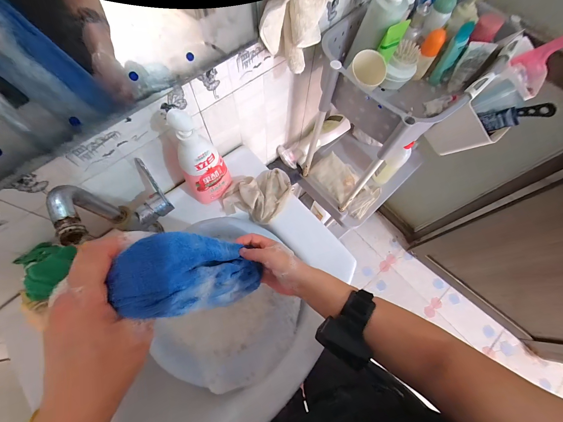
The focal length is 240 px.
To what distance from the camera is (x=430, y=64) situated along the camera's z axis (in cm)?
56.6

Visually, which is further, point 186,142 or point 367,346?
point 186,142

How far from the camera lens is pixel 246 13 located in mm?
358

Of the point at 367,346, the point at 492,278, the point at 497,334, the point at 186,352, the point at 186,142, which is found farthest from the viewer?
the point at 497,334

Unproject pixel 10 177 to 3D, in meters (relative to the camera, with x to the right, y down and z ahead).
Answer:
(-0.340, -0.042, 0.305)

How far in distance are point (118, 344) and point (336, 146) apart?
0.895 m

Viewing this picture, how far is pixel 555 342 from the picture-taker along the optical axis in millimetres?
1044

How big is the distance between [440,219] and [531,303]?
0.471 metres

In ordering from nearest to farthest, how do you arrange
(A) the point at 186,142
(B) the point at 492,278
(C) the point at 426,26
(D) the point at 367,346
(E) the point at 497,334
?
(D) the point at 367,346 < (A) the point at 186,142 < (C) the point at 426,26 < (B) the point at 492,278 < (E) the point at 497,334

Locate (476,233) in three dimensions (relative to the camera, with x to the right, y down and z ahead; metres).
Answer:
(0.778, 0.088, 0.969)

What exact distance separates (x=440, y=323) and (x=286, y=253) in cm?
125.3

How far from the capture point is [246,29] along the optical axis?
378 mm

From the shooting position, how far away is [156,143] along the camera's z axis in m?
0.425

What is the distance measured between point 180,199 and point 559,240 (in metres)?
1.035

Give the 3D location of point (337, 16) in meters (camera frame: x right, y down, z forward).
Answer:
(0.118, -0.405, 0.507)

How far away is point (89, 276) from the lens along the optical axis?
163mm

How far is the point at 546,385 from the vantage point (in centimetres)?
118.3

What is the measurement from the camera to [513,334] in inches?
46.72

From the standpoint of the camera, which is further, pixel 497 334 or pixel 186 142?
pixel 497 334

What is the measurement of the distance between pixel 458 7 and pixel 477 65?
0.136m

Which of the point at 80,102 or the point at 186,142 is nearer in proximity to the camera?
the point at 186,142

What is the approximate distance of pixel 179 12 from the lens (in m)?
0.319

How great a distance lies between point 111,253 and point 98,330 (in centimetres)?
5.1
